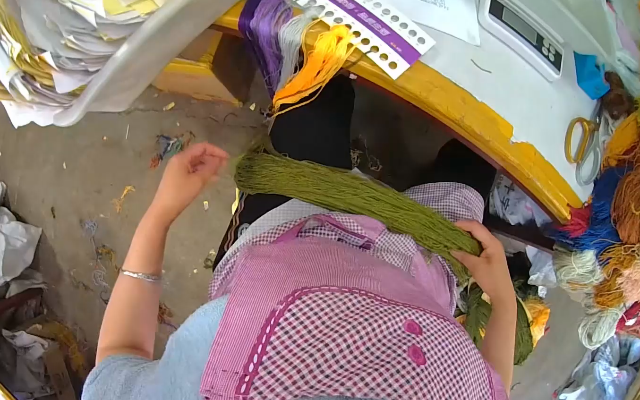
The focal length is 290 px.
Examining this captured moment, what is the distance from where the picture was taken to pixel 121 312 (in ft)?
0.95

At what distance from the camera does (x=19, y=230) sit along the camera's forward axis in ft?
2.54

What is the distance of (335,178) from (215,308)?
278mm

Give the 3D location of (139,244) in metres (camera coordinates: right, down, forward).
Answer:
(-0.239, 0.056, 0.334)

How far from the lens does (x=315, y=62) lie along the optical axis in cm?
33.6

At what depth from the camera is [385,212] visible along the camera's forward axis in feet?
1.41

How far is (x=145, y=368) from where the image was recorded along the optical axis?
186 millimetres

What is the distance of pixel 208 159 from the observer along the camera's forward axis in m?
0.43

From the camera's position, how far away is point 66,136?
36.12 inches

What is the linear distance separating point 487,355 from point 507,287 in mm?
107

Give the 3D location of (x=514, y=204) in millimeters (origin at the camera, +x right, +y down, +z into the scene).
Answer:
(603, -5, 756)

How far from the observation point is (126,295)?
306mm

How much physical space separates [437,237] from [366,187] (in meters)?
0.13

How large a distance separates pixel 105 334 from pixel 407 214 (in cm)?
45.9

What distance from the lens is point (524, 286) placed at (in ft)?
2.74

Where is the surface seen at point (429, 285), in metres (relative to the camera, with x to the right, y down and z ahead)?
(0.174, 0.126, 0.420)

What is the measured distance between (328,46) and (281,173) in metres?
0.20

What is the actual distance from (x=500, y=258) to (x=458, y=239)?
3.02 inches

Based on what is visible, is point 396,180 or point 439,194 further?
point 396,180
